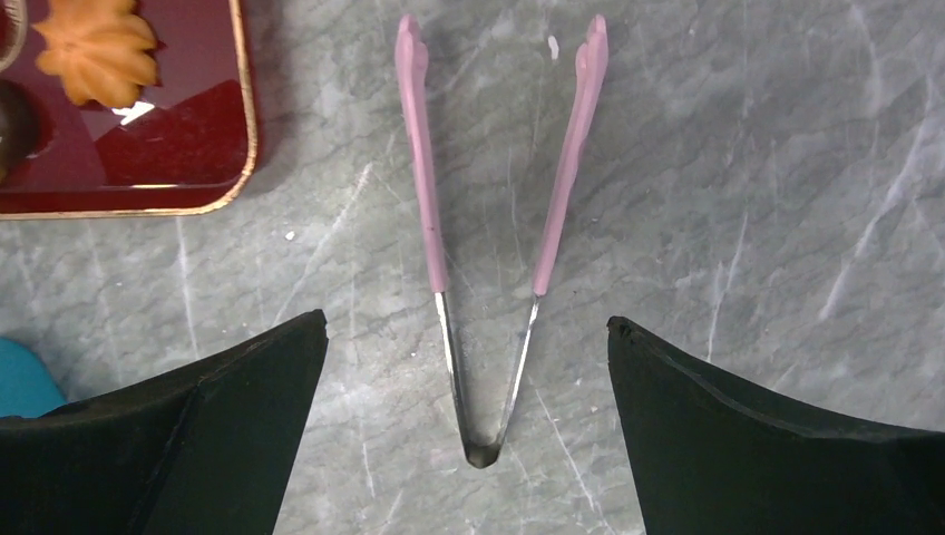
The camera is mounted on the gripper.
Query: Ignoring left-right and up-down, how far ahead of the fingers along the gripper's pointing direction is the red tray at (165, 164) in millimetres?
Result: 76 mm
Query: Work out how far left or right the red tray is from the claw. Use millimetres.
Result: 124 mm left
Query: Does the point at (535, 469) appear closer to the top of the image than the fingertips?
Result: no
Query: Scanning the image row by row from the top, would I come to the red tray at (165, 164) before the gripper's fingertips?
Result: yes
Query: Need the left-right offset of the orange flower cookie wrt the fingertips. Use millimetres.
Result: 134 mm left
